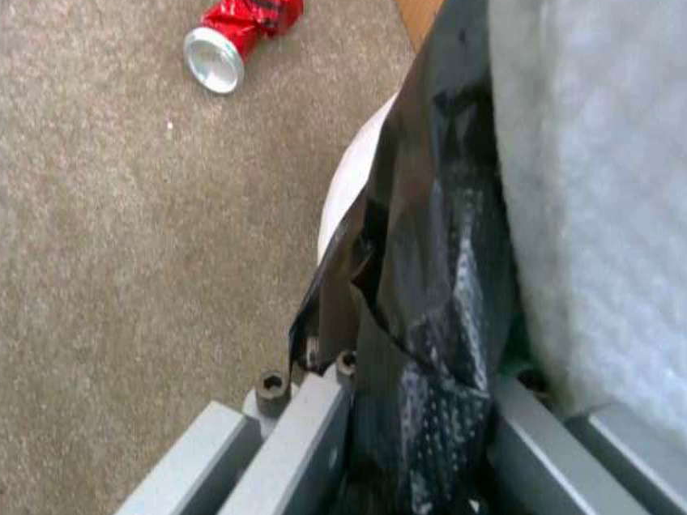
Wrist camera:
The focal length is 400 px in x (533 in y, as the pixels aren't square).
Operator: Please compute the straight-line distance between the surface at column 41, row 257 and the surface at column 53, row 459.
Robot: 118 millimetres
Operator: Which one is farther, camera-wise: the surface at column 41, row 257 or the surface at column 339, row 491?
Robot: the surface at column 41, row 257
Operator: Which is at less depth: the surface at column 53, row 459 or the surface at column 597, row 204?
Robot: the surface at column 597, row 204
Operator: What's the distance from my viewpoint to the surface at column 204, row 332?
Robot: 338 millimetres
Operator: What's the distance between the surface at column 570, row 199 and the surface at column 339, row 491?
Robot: 63 millimetres
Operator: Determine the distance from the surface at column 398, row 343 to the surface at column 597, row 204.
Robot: 38 millimetres
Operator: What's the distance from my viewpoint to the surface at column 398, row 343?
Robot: 75 millimetres
